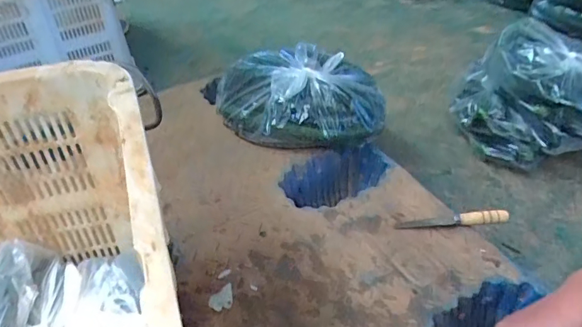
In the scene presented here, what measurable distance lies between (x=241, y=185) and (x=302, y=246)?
7.81 inches

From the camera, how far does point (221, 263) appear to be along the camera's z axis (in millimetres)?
770

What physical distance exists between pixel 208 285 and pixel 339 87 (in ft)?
1.587

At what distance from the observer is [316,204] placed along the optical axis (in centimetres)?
112.3

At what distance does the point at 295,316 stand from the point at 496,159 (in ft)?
2.554

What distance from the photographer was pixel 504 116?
1.154 m

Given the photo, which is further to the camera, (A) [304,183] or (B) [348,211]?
(A) [304,183]

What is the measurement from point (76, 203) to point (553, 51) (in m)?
1.080

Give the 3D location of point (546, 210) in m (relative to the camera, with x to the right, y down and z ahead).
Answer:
(0.640, 0.119, 1.129)

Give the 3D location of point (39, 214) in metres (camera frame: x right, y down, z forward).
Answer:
(-0.354, 0.072, 0.635)

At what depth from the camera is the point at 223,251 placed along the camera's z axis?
0.793 meters

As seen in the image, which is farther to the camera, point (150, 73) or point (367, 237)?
point (150, 73)

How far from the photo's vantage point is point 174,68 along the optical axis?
142.3cm

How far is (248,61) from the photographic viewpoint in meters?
1.019

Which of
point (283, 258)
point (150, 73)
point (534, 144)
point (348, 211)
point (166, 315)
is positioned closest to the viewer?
point (166, 315)

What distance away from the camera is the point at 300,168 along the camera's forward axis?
1.041m

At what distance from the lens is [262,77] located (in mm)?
988

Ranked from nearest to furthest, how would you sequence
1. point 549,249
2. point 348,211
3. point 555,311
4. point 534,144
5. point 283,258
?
point 555,311
point 283,258
point 348,211
point 549,249
point 534,144

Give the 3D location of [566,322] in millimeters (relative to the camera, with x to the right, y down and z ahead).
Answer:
(229, 132, 375)

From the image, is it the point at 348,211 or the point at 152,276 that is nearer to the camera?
the point at 152,276

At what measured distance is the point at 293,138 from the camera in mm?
965

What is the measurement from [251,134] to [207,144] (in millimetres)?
130

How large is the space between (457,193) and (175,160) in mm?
767
